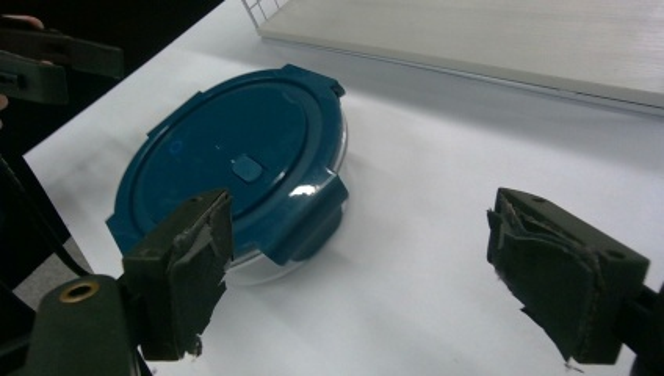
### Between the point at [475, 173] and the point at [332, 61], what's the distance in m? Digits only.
0.194

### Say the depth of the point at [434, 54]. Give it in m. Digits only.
0.278

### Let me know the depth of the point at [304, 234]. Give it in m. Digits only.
0.162

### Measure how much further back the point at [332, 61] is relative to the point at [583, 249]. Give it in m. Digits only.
0.276

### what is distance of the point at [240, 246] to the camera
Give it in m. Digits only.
0.158

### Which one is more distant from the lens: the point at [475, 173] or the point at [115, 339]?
point at [475, 173]

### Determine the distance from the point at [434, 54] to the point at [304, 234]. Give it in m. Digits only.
0.200

